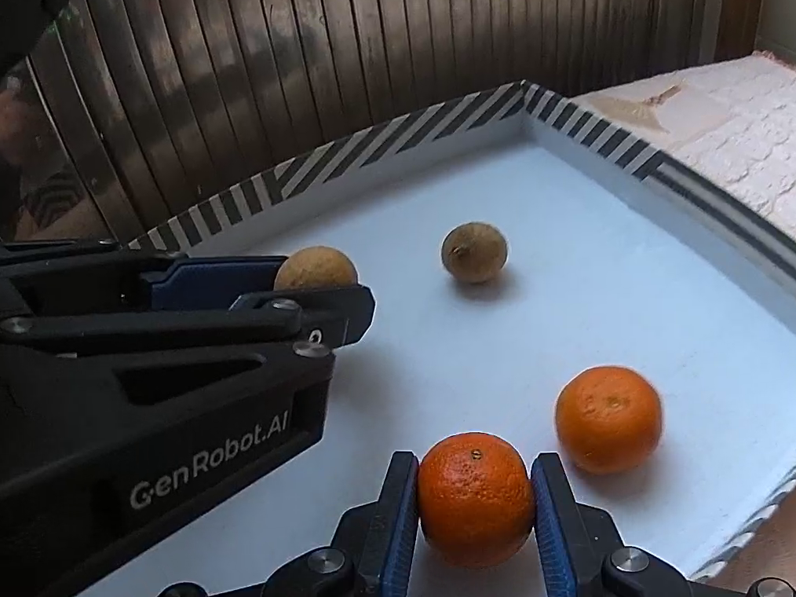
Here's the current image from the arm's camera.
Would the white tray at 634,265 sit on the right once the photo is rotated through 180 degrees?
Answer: No.
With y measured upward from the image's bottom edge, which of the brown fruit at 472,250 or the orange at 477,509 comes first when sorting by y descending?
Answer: The brown fruit.
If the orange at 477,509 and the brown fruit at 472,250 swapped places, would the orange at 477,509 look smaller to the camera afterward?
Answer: Yes.
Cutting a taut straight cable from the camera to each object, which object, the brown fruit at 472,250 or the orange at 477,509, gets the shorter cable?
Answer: The orange.
